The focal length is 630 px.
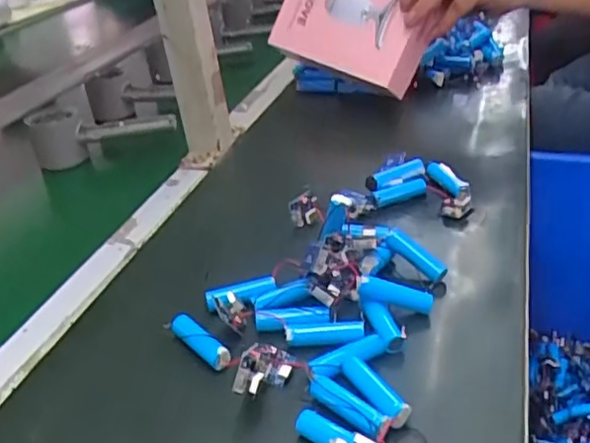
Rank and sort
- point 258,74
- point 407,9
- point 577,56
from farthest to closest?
point 577,56 > point 258,74 > point 407,9

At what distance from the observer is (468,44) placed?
2.670 feet

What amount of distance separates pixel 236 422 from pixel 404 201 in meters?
0.256

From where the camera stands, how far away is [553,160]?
811 mm

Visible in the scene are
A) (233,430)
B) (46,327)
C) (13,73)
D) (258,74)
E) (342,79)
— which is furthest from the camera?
(13,73)

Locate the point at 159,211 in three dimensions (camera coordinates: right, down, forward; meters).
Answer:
(-0.122, -0.009, 0.570)

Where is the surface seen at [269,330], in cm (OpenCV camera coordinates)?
(-1.7, 7.3, 42.1)

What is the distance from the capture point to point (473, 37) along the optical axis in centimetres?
82.0

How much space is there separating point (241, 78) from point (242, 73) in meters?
0.013

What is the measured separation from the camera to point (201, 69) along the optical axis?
619mm

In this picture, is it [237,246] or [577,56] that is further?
[577,56]

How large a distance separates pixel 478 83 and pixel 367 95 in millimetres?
151

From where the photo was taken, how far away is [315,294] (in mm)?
418

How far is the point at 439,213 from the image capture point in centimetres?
53.0

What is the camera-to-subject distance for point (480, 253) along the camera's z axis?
18.60 inches

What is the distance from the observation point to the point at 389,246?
0.462 metres

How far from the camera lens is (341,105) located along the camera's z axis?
0.790 meters

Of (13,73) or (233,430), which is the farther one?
(13,73)

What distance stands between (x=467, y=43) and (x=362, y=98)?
181 mm

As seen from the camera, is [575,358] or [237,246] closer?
[237,246]

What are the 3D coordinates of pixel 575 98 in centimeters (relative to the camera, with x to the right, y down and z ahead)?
(39.8, -17.4, 89.8)

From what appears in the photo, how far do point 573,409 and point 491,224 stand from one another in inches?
16.87

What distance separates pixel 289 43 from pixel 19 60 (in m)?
1.535
